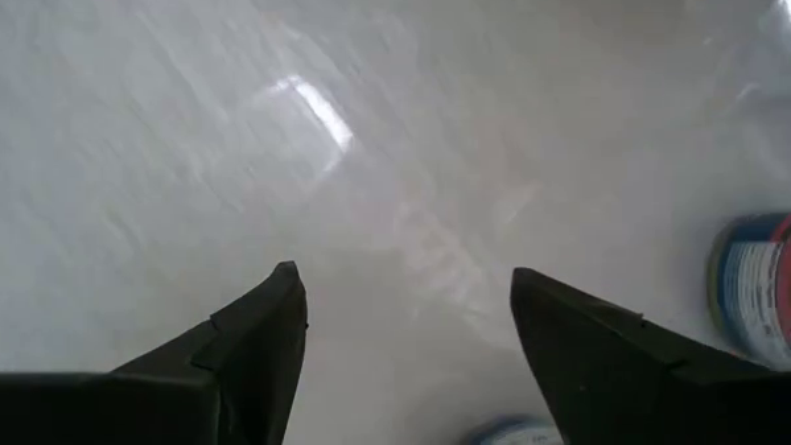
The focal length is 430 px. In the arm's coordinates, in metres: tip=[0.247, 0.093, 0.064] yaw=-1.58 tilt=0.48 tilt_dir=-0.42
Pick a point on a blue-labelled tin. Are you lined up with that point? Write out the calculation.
Blue-labelled tin: pixel (752, 299)
Spot straight below the gripper: (367, 266)
Error right in the image ~ 0.175 m
Error up in the image ~ -0.015 m
Image right, in the arm's axes = (cos(yaw), sin(yaw)) = (cos(-1.58), sin(-1.58)) = (-0.009, -1.000)
Image up, in the arm's axes = (-sin(yaw), cos(yaw)) = (1.000, -0.009)
Move = error right * image right + error up * image up = 0.175 * (-0.009, -1.000) + (-0.015) * (1.000, -0.009) = (-0.017, -0.175) m
Target = tip + move = (0.247, 0.093) + (-0.017, -0.175) = (0.230, -0.082) m
Distance to move = sqrt((-0.017)**2 + (-0.175)**2) = 0.176 m
Lined up (within 0.02 m)? 0.176 >= 0.02, so no
